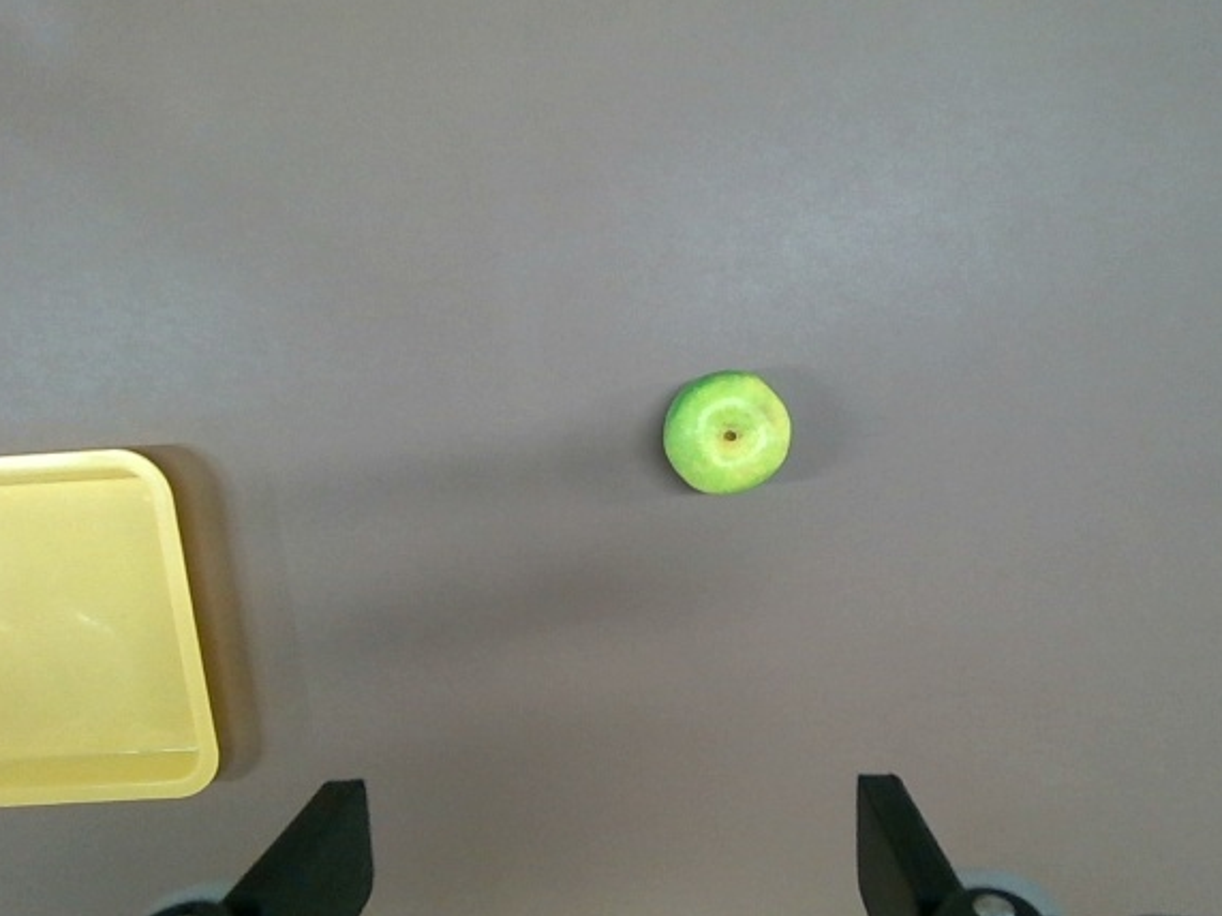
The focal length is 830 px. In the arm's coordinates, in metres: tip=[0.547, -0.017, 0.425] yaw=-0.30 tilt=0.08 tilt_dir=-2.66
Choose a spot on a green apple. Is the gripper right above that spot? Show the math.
Green apple: at (728, 424)
Spot straight below the gripper: (683, 470)
Gap right in the image: about 0.030 m
Gap up in the image: about 0.038 m
Image right, in the arm's axes = (cos(yaw), sin(yaw)) = (cos(-0.30), sin(-0.30)) = (0.955, -0.296)
Image up, in the arm's axes = (-sin(yaw), cos(yaw)) = (0.296, 0.955)
Move = gap right * image right + gap up * image up = 0.030 * (0.955, -0.296) + 0.038 * (0.296, 0.955) = (0.040, 0.027) m
Goal = tip + move = (0.547, -0.017) + (0.040, 0.027) = (0.587, 0.010) m
Length of the move = sqrt(0.040^2 + 0.027^2) = 0.048 m
Lined up (within 0.02 m)? 0.048 >= 0.02, so no
